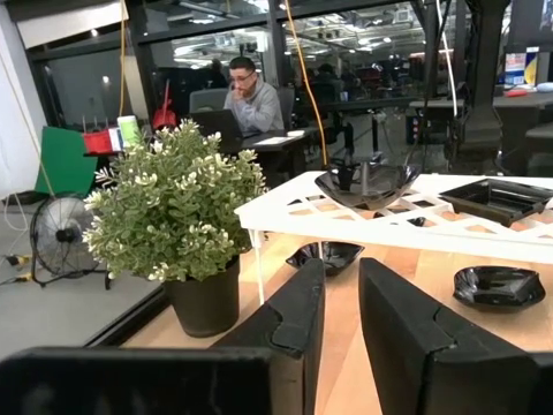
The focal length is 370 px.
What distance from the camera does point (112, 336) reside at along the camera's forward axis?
425 millimetres

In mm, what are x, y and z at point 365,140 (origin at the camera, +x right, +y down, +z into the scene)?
(843, -633, 3454)

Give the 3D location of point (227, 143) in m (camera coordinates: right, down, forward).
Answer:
(-0.309, -0.411, 2.442)

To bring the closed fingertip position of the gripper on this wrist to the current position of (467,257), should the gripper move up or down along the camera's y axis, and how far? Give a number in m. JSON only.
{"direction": "down", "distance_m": 0.048}

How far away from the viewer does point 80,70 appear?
170.84 inches

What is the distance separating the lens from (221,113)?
2.462 meters

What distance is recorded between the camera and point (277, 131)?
269.0cm

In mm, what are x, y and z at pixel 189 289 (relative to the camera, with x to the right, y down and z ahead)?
(-83, 80, 369)

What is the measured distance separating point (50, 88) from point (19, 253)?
2210mm

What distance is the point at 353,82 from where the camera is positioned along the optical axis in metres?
3.442

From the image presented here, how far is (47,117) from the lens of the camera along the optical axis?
4502mm

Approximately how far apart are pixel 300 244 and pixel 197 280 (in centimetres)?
27.2

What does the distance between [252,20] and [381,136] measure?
1.739m

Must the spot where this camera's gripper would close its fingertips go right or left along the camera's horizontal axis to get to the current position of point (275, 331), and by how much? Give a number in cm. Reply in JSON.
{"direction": "left", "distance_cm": 2.0}

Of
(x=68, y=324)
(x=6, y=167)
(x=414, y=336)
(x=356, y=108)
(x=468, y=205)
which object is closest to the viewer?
(x=414, y=336)

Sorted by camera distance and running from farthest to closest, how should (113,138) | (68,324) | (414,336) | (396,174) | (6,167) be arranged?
(6,167) > (113,138) > (68,324) > (396,174) > (414,336)

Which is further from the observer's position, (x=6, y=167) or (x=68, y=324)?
(x=6, y=167)

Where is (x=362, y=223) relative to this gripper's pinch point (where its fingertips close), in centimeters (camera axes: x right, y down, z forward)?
(4.1, -0.9, 15.0)

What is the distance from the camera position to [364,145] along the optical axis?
3467 millimetres

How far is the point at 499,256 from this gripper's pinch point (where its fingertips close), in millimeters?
155

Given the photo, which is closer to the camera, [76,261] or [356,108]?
[76,261]

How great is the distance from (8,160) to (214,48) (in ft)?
8.014

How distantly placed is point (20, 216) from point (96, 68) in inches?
69.71

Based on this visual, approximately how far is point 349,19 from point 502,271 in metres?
3.504

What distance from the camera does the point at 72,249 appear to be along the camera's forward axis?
8.612 ft

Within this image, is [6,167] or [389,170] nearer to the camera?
[389,170]

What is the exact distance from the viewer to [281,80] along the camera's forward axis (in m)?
3.505
